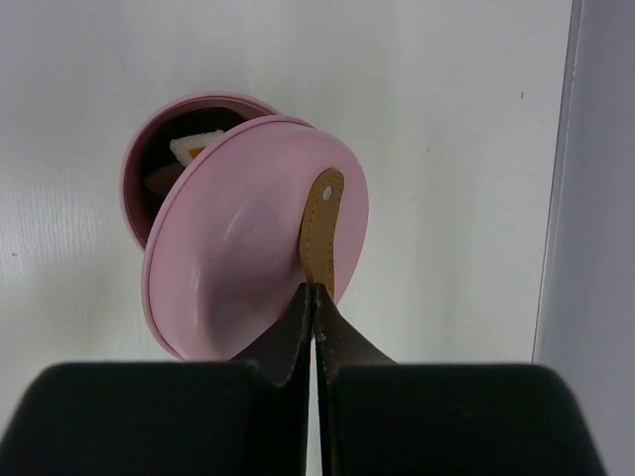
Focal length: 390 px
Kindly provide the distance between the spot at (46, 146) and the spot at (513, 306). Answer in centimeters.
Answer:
52.5
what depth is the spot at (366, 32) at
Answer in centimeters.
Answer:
37.0
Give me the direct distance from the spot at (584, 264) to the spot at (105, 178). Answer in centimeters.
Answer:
56.7
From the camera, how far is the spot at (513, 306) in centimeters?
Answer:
49.0
